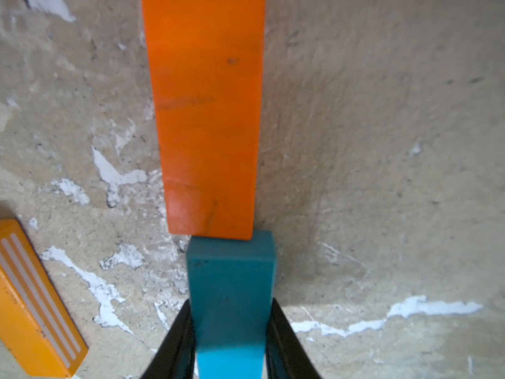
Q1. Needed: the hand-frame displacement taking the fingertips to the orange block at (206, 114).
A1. Left by 0.6 cm, then up by 7.9 cm, then back by 0.3 cm.

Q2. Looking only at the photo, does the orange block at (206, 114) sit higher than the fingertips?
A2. Yes.

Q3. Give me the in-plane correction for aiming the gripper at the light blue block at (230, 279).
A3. Right by 0.0 cm, then up by 3.1 cm.

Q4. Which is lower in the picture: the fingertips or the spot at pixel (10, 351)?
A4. The spot at pixel (10, 351).

